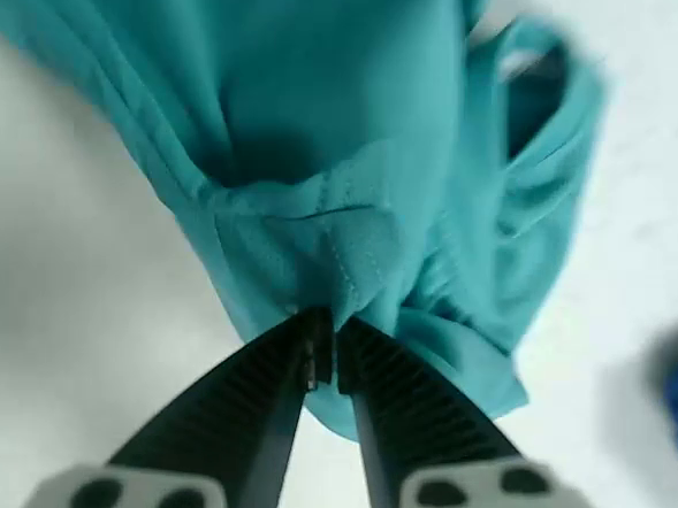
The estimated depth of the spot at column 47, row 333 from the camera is 0.20 m.
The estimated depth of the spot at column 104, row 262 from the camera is 0.19 m.
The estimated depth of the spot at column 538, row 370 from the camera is 0.20 m.
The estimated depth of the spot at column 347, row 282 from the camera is 0.14 m.
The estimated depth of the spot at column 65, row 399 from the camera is 0.20 m.
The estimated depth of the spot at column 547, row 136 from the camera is 0.16 m.
